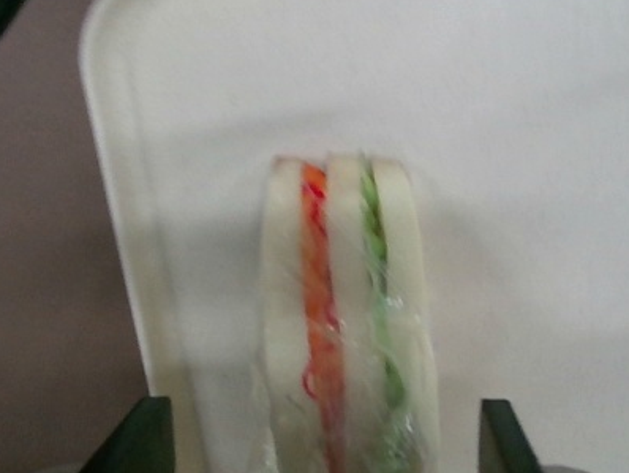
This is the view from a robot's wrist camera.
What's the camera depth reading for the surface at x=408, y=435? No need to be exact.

169 millimetres

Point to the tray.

x=623, y=147

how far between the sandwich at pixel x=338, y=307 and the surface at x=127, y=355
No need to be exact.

117 millimetres

